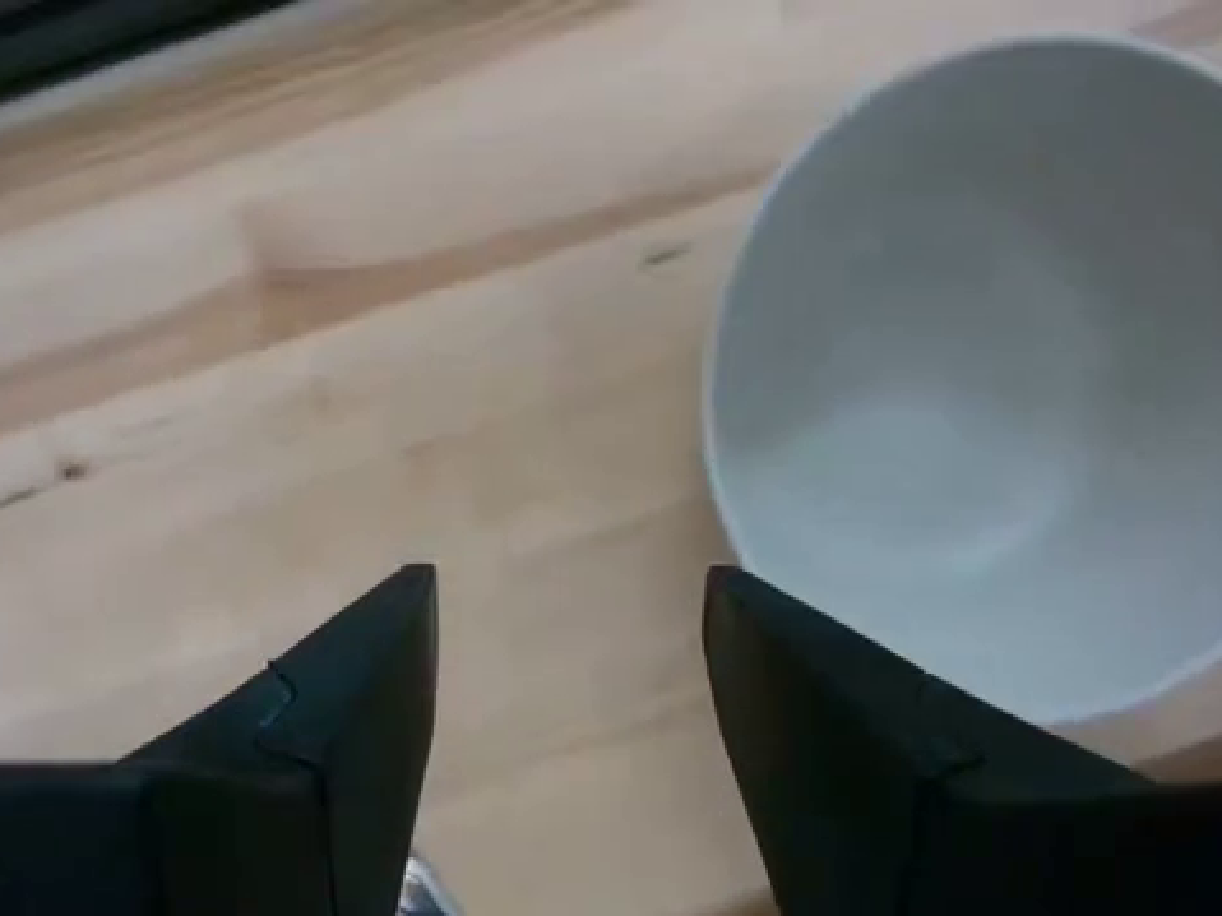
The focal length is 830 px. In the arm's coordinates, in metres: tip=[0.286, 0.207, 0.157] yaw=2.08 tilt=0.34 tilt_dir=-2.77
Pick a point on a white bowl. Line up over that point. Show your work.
White bowl: pixel (1016, 345)
Going straight down, the gripper lands at: (518, 522)
Offset right in the picture ~ 0.160 m
Offset up in the picture ~ 0.056 m
Picture right, in the arm's axes = (cos(yaw), sin(yaw)) = (cos(2.08), sin(2.08)) = (-0.487, 0.873)
Picture up, in the arm's axes = (-sin(yaw), cos(yaw)) = (-0.873, -0.487)
Move = offset right * picture right + offset up * picture up = 0.160 * (-0.487, 0.873) + 0.056 * (-0.873, -0.487) = (-0.127, 0.112) m
Target = tip + move = (0.286, 0.207) + (-0.127, 0.112) = (0.159, 0.319) m
Distance to move = sqrt((-0.127)**2 + 0.112**2) = 0.169 m
Lined up before the move (within 0.02 m)? 0.169 >= 0.02, so no
